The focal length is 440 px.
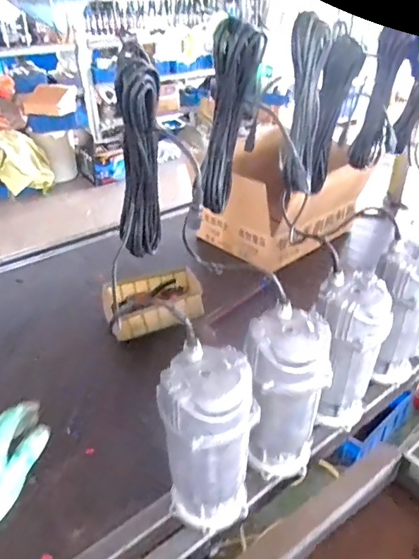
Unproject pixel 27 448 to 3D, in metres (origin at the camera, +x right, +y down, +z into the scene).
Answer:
(-0.212, 0.197, 0.512)

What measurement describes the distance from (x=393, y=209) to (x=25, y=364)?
1464 mm

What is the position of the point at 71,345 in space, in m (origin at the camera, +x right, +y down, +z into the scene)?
(-0.366, 0.174, 1.167)

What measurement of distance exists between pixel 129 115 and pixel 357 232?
112.9 cm

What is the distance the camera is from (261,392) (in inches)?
25.93

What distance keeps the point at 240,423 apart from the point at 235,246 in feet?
2.87

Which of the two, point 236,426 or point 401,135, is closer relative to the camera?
point 236,426

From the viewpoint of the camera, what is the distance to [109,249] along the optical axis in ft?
4.55

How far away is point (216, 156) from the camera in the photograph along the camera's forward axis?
2.855ft

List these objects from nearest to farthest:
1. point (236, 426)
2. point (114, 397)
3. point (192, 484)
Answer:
1. point (236, 426)
2. point (192, 484)
3. point (114, 397)

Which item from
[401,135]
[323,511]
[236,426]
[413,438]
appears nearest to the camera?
[236,426]

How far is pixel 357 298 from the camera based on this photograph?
740 mm

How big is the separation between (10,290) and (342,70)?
3.627 ft

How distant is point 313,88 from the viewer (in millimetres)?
918

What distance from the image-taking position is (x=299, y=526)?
727 mm

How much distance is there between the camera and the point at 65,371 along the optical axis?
43.27 inches

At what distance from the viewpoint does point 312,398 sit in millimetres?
692

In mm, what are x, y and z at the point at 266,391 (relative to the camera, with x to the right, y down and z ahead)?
(86, 168, 659)

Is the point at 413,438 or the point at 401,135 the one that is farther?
the point at 413,438

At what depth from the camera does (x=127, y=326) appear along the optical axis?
1.05 metres

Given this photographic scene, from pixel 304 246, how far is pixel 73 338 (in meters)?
0.74

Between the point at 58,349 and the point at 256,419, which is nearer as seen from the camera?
the point at 256,419

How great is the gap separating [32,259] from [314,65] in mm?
1040
